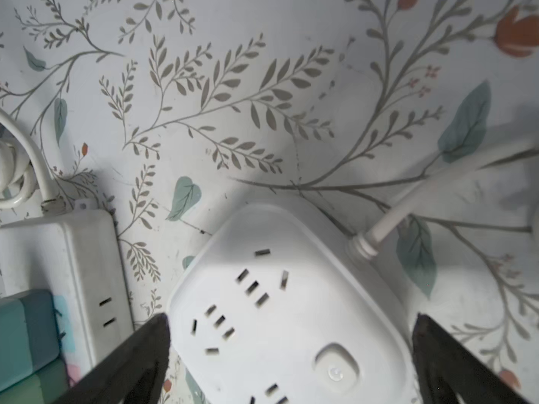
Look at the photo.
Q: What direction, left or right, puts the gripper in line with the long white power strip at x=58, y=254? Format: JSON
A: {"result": "left"}
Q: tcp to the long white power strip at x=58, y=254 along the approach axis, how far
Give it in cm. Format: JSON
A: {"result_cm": 5.9}
